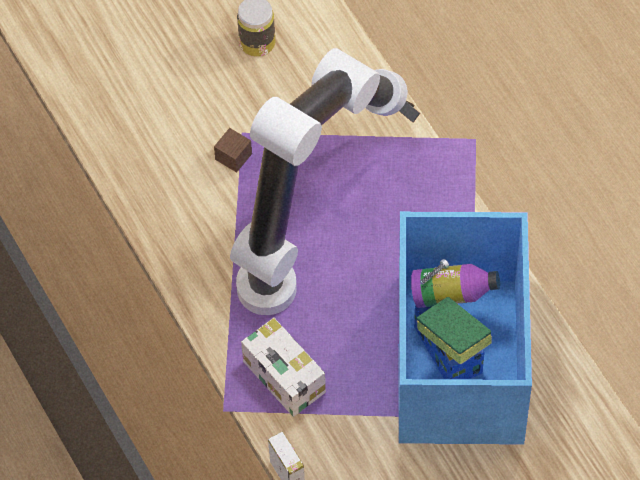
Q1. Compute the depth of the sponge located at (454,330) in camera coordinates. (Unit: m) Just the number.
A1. 3.95

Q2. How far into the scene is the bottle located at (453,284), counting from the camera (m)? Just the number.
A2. 4.00

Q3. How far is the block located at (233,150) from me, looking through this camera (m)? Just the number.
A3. 4.24

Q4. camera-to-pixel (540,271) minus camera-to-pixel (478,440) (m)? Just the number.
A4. 0.84

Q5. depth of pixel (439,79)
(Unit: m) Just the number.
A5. 5.06

